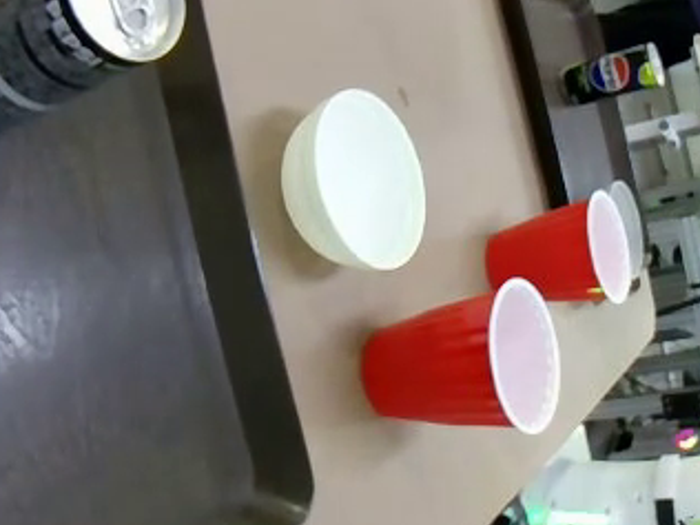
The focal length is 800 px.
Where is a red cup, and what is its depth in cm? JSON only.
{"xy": [475, 362], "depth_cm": 45.6}
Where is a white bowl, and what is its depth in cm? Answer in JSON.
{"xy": [351, 171], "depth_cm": 47.3}
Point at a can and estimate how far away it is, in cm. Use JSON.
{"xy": [96, 12], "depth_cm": 23.1}
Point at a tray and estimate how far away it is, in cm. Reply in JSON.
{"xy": [7, 404], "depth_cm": 29.9}
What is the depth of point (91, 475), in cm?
32.9
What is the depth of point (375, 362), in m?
0.518
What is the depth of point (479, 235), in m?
0.699
